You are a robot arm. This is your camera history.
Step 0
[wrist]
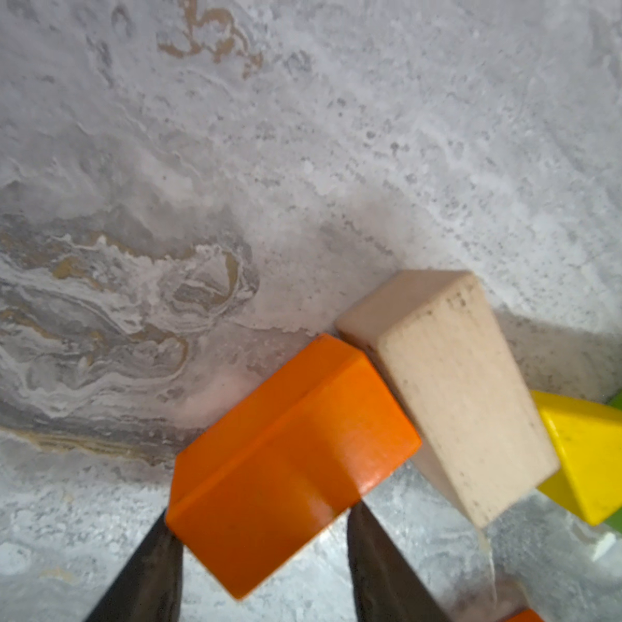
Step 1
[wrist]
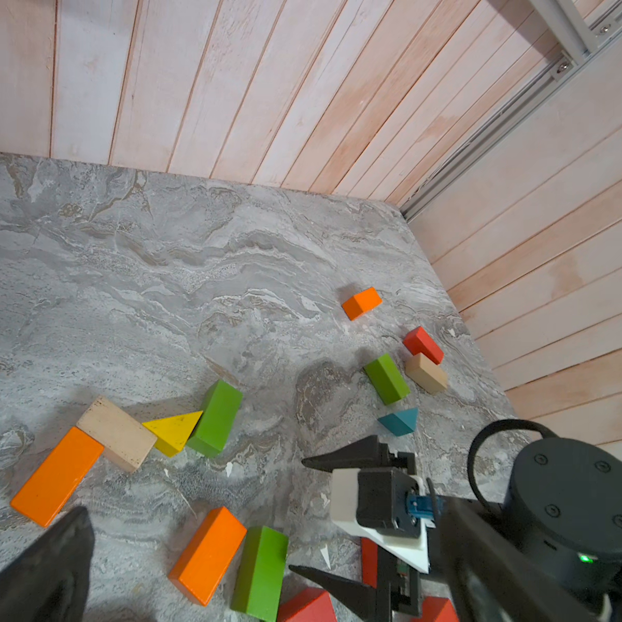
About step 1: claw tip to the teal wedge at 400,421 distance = 40.5 cm
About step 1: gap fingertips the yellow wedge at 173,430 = 22.5 cm
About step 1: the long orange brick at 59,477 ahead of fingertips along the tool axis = 11.1 cm
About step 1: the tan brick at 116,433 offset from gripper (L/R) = 11.8 cm to the left
